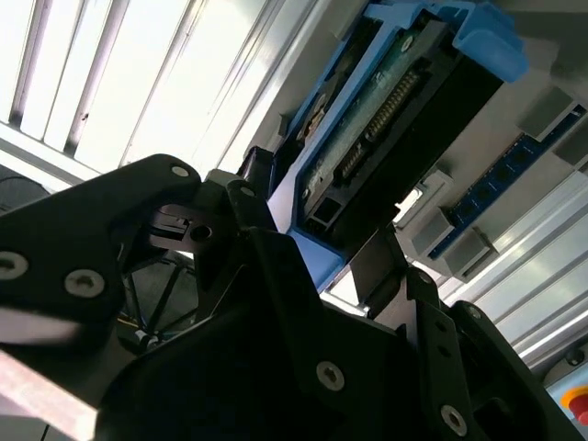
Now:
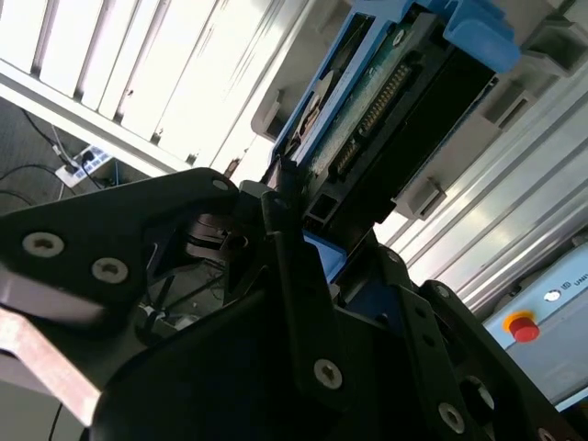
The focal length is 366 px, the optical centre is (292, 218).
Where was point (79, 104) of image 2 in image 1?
[18, 132]
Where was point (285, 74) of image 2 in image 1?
[290, 94]
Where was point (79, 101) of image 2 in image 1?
[17, 128]
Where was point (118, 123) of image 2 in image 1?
[71, 156]
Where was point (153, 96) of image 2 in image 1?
[115, 121]
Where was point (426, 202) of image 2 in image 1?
[471, 262]
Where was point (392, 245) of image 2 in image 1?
hidden
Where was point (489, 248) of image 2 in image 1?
[543, 306]
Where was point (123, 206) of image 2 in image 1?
on the gripper
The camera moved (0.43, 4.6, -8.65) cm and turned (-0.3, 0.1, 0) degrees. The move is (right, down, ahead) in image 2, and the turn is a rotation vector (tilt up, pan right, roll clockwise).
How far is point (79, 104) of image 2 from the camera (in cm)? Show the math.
In image 1: (18, 132)
Lens distortion: small
With the camera's turn undone = (18, 132) rotated by (0.3, -0.1, 0) degrees = (17, 130)
Disparity in x = 17 − 79 = -62 px
Pixels from centre = 17 − 292 = -275 px
Depth = (focal length × move right − pixels from centre × move ahead) ÷ disparity = (366 × 0.43 − (-275) × (-8.65)) ÷ (-62) = (157.38 − 2378.75) ÷ (-62) = -2221.37 ÷ (-62) = 35.8 cm
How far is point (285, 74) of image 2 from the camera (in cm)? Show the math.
In image 1: (290, 94)
Lens distortion: small
With the camera's turn undone = (290, 94) rotated by (0.3, -0.1, 0) degrees = (289, 92)
Disparity in y = 92 − 74 = 18 px
Pixels from centre = 92 − 218 = -126 px
Depth = (focal length × move down − pixels from centre × move ahead) ÷ disparity = (366 × 4.6 − (-126) × (-8.65)) ÷ 18 = (1683.6 − 1089.9) ÷ 18 = 593.7 ÷ 18 = 33.0 cm
